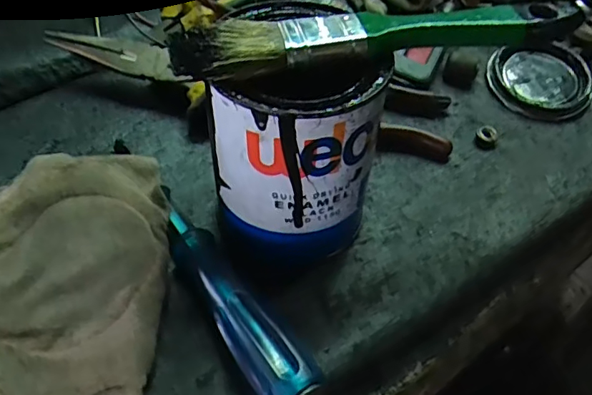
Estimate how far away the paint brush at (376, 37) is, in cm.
23.0
